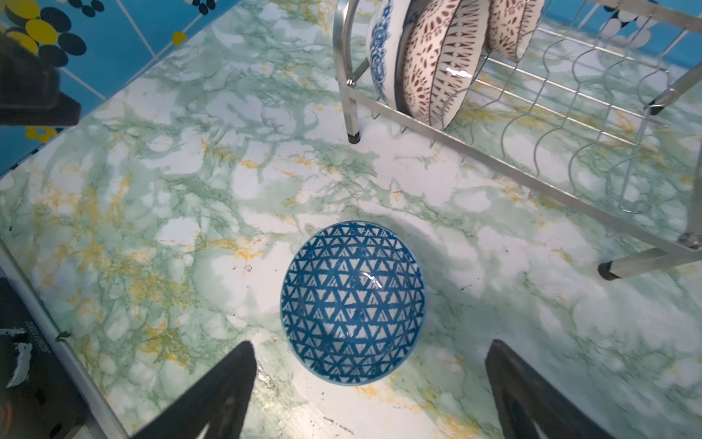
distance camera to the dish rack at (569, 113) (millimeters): 329
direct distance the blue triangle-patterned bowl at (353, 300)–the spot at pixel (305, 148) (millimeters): 192
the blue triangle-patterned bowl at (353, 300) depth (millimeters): 234
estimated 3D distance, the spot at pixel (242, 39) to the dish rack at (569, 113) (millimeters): 508
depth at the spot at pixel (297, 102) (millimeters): 350
